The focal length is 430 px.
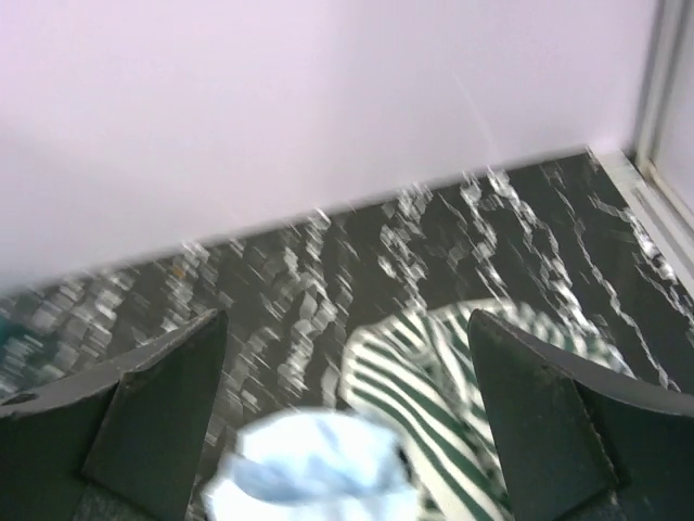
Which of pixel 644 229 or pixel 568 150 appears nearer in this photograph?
pixel 644 229

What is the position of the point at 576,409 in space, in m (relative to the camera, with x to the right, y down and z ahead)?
(0.042, 0.027, 0.079)

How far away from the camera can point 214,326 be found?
136 millimetres

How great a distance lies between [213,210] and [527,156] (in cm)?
45.2

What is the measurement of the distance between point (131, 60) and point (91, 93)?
7.3 cm

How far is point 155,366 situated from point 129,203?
0.613m

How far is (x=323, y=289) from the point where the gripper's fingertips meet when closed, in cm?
37.2

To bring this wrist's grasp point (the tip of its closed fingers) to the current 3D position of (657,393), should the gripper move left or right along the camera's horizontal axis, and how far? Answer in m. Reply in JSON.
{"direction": "right", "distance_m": 0.057}

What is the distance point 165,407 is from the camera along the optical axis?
0.330 feet

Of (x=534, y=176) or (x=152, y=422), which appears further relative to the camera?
(x=534, y=176)

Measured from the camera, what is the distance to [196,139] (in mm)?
546

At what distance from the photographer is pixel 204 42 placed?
0.457 meters

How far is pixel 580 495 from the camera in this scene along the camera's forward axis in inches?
3.05

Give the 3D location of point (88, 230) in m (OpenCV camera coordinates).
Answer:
(-0.417, -0.055, 0.667)

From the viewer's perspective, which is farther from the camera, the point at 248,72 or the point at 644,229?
the point at 248,72

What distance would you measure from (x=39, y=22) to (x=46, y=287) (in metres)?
0.455

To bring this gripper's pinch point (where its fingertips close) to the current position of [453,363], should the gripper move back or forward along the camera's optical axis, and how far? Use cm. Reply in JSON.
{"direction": "forward", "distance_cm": 19.1}

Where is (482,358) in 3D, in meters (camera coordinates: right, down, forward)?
(0.041, 0.030, 0.134)

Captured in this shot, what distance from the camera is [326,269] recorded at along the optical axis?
540 millimetres

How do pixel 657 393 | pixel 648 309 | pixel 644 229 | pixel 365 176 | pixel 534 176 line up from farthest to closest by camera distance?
1. pixel 365 176
2. pixel 534 176
3. pixel 644 229
4. pixel 648 309
5. pixel 657 393

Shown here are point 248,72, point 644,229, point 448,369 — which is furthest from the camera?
point 248,72

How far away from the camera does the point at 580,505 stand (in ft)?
0.256

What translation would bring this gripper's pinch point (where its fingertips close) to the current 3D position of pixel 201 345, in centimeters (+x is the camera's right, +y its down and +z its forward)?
(-4.2, 0.4, -2.4)

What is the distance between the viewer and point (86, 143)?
0.548 metres

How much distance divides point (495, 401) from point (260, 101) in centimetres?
47.6

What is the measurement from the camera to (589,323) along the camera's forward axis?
1.268ft

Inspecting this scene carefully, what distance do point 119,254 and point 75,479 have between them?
28.73 inches
